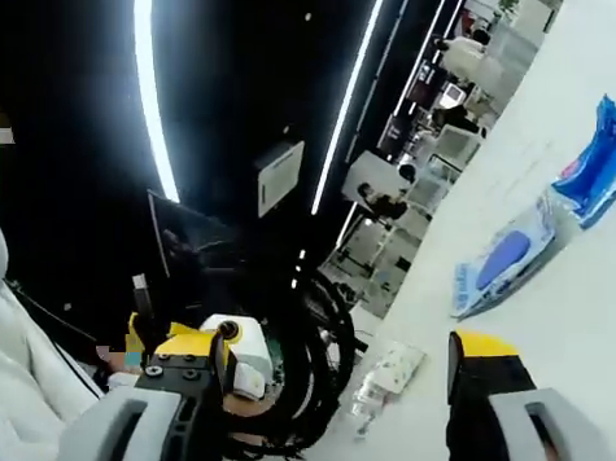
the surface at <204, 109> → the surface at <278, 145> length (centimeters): 153
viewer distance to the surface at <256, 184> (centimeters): 358
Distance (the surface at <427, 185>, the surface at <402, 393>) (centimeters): 296
